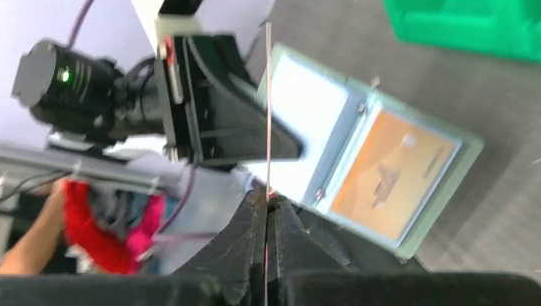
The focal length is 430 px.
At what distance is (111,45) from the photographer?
727 mm

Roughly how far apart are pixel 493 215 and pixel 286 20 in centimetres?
39.9

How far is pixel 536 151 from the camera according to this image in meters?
0.278

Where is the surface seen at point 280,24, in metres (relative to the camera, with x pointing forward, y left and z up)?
(0.610, -0.015, 0.181)

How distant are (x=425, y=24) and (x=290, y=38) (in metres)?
0.270

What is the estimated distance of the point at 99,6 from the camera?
2.264 feet

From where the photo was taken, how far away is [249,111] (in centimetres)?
31.2

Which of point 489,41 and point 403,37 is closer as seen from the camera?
point 489,41

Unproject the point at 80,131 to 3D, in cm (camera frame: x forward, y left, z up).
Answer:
(37.4, 16.4, 1.9)

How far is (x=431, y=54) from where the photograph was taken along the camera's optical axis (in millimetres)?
367

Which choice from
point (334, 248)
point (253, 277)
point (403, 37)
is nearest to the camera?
point (253, 277)

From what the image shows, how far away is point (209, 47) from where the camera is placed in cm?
33.3

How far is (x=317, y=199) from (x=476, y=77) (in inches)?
6.08

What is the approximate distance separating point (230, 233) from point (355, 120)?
0.651 ft

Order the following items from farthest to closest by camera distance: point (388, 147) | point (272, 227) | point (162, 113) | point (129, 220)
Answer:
1. point (129, 220)
2. point (162, 113)
3. point (388, 147)
4. point (272, 227)

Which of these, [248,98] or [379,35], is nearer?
[248,98]

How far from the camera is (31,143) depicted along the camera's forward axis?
0.760 metres

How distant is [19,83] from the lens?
0.336 metres

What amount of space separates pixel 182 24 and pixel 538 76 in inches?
10.34

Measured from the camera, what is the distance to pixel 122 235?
92.6 centimetres

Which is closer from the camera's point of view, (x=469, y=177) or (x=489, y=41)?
(x=489, y=41)

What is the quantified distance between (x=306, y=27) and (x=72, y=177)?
18.80 inches

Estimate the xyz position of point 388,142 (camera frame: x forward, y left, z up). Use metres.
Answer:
(0.282, -0.077, 0.007)
